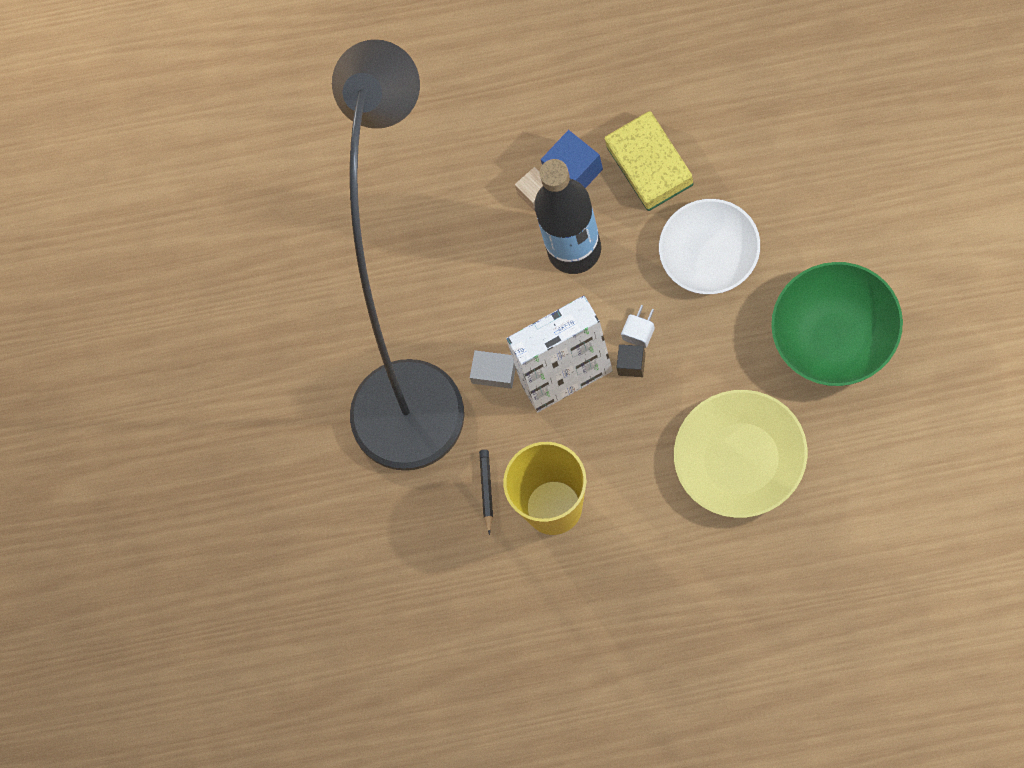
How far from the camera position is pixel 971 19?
4.488m

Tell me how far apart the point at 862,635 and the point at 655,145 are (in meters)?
0.591

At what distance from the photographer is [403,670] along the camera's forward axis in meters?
4.325

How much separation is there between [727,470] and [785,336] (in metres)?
0.158

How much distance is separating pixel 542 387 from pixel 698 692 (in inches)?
14.36

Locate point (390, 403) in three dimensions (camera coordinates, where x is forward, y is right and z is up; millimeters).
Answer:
(4401, -132, -21)

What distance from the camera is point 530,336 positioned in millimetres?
4250

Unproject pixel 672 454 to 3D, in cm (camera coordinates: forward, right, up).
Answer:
(436.8, 17.3, -7.6)

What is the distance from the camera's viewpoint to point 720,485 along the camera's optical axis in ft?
14.263

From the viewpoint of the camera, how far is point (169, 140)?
454.6cm

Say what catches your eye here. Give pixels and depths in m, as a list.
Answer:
- pencil (486, 488): 4.368 m
- block (631, 360): 4.378 m

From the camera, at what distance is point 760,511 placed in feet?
14.153

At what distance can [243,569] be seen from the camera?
437.9 cm

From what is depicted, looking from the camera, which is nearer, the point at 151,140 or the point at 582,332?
the point at 582,332

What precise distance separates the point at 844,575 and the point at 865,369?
22.6 centimetres

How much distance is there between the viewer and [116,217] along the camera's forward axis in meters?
4.523
